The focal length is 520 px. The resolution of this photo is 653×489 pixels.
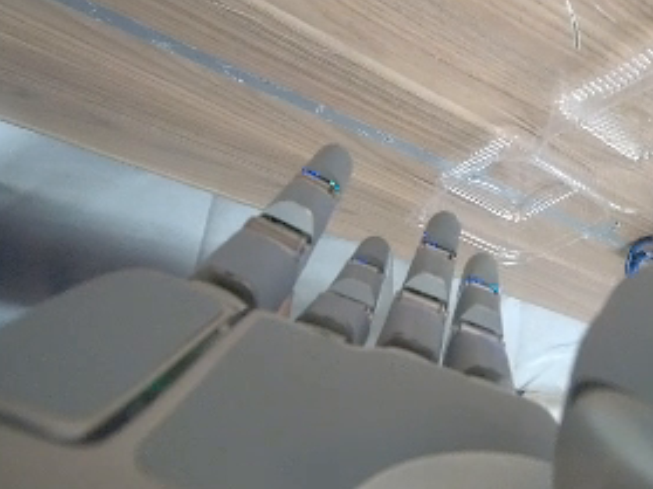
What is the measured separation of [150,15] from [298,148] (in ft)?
0.542

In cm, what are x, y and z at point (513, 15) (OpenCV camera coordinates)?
(11.2, -13.0, 29.7)

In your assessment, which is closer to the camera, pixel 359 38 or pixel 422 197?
pixel 359 38

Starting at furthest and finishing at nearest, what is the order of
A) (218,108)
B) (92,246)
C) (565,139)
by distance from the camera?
1. (92,246)
2. (218,108)
3. (565,139)

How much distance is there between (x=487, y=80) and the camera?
35.7cm

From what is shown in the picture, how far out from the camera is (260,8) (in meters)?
0.369

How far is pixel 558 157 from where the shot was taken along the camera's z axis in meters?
0.412

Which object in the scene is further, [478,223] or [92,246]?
[92,246]

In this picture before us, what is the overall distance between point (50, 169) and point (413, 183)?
39.2cm

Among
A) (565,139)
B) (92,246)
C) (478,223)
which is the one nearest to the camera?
(565,139)

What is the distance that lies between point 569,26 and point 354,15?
138mm

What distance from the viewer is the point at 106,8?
16.62 inches

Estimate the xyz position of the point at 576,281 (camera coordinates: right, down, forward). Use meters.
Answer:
(0.347, 0.050, 0.669)

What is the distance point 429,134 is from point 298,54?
12.0 cm

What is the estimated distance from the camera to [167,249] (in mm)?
690

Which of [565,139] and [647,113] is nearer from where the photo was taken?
[647,113]

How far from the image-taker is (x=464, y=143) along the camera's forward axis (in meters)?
0.443

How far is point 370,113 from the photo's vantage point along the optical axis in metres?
0.442

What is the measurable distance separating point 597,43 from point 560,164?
0.143m

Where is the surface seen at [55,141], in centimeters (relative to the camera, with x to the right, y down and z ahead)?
(-27.0, -10.3, 67.3)

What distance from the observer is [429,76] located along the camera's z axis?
374 mm

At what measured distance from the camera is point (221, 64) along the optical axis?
1.456 ft

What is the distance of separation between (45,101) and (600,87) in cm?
50.4
